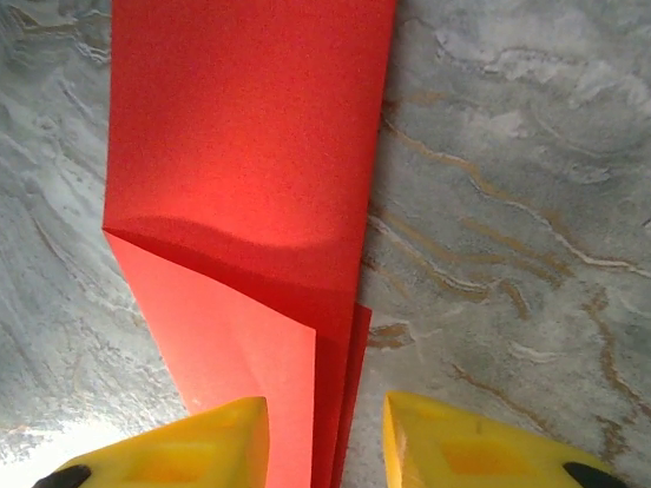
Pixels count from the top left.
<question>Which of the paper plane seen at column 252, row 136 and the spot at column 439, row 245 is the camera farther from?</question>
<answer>paper plane seen at column 252, row 136</answer>
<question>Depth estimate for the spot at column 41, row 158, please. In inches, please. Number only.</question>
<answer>6.8</answer>
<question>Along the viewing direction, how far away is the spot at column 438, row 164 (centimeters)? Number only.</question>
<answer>9.7</answer>
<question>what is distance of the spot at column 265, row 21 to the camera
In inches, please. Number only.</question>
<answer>4.4</answer>
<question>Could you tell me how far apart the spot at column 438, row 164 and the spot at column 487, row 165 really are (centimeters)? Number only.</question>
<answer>1.0</answer>
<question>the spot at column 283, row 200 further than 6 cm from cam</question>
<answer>Yes</answer>
